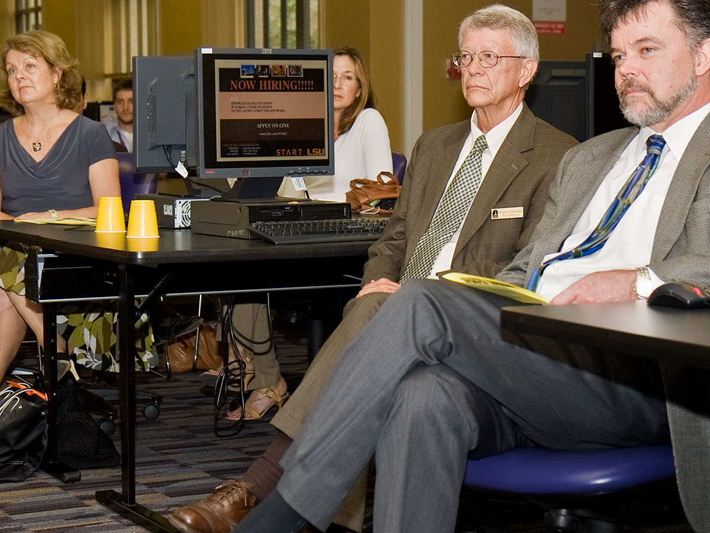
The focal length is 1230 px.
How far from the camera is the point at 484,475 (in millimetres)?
1887

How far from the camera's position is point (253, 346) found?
4203mm

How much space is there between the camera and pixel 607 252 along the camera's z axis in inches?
87.3

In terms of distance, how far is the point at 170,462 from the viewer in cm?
368

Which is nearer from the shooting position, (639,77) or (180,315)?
(639,77)

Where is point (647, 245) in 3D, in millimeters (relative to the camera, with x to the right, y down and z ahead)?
(515, -37, 2172)

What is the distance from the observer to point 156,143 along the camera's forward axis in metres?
3.59

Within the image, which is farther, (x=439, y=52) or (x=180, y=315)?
(x=439, y=52)

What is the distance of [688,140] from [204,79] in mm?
1576

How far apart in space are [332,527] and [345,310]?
0.47m

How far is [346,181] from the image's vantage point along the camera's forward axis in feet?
14.8

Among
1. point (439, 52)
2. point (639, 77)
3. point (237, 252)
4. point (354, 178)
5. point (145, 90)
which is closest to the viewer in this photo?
point (639, 77)

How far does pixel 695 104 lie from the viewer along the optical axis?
2.23 m

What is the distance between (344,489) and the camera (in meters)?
1.82

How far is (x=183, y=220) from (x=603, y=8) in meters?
1.55

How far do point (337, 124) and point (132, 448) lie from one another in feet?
6.16

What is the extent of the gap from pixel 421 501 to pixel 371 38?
5.95 metres

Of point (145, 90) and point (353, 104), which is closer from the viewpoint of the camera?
point (145, 90)

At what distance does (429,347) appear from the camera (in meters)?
1.86

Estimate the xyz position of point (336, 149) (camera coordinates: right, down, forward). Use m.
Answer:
(-0.07, -0.44, 4.61)

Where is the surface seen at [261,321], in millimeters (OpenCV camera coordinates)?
(-323, 189, 4242)

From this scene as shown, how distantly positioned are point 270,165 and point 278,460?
3.97ft

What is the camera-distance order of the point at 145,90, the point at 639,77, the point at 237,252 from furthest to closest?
the point at 145,90 → the point at 237,252 → the point at 639,77
